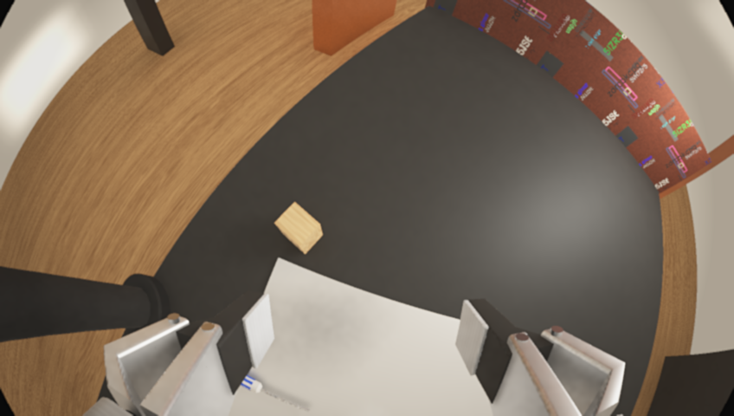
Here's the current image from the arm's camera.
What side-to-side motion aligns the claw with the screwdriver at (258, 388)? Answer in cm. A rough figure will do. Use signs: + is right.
-12
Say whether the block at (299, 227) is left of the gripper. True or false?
True.
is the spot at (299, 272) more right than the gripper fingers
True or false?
False.
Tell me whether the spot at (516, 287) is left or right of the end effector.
right
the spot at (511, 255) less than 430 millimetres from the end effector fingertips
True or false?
True.
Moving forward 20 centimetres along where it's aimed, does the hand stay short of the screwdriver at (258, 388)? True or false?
False.
